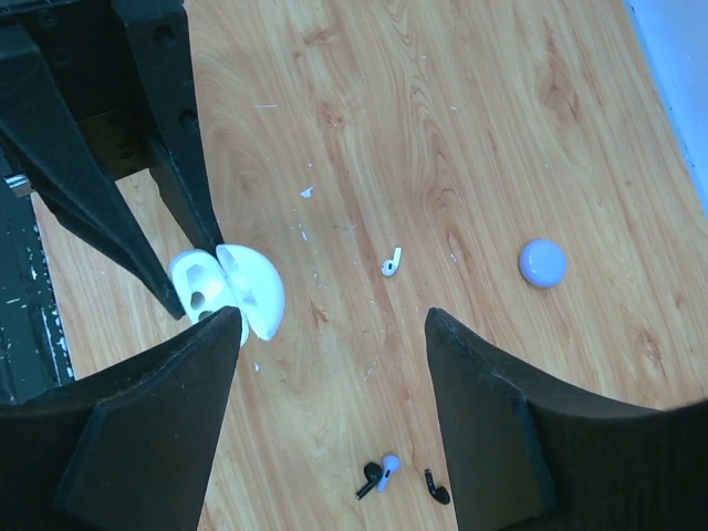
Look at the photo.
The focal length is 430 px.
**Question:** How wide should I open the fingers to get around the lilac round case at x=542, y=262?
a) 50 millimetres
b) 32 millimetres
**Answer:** a

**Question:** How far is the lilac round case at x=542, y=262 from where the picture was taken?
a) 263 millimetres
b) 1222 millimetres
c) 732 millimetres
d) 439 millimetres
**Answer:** d

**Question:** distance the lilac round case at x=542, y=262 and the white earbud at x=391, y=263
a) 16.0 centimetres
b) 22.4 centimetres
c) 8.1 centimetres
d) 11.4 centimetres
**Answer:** a

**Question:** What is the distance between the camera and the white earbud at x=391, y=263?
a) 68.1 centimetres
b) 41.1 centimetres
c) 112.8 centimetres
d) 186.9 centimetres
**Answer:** b

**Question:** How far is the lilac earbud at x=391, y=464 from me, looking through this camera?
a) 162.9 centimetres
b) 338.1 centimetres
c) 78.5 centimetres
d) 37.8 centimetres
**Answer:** d

